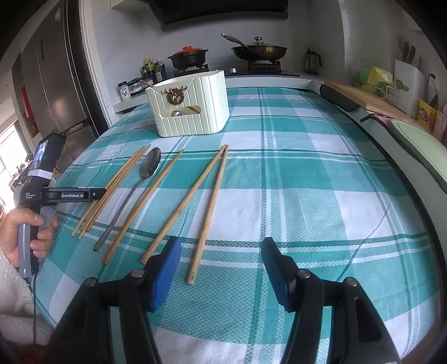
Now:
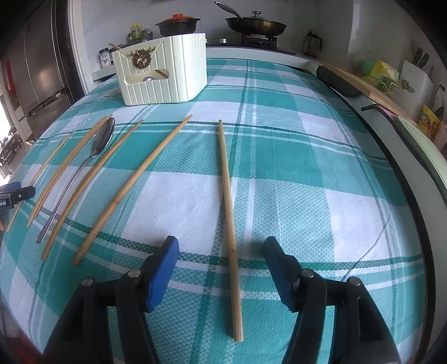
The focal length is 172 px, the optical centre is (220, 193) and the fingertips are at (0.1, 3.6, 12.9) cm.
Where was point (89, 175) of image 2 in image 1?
[147, 194]
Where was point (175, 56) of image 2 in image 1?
[205, 94]
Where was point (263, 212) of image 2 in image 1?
[291, 210]
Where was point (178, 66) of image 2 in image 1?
[208, 103]
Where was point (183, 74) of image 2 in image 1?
[212, 109]
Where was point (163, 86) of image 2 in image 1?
[196, 120]
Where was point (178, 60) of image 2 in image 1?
[207, 98]
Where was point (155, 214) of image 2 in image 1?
[213, 219]
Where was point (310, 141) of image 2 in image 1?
[320, 156]
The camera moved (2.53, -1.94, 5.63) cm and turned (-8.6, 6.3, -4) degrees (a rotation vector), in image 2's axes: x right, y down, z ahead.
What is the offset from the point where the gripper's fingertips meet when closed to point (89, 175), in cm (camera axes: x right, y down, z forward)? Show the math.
Match in image 1: (147, 194)
Lens distortion: too large to triangulate
Depth by eye ≈ 16.0 cm
Right of the camera ≈ -15.5 cm
Down from the camera ≈ -2.1 cm
From the fingertips = (right, down, depth) − fingertips = (-15.5, -2.1, 16.0) − (0.1, 3.6, 12.9) = (-15.6, -5.7, 3.1) cm
Would the fingertips close on that exact spot? no
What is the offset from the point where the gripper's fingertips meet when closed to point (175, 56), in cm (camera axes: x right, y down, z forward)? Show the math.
Match in image 1: (205, 94)
Lens distortion: too large to triangulate
Depth by eye ≈ 19.5 cm
Right of the camera ≈ -6.8 cm
Down from the camera ≈ -21.1 cm
From the fingertips = (right, down, depth) − fingertips = (-6.8, -21.1, 19.5) − (0.1, 3.6, 12.9) = (-6.9, -24.7, 6.6) cm
Would the fingertips close on that exact spot? no
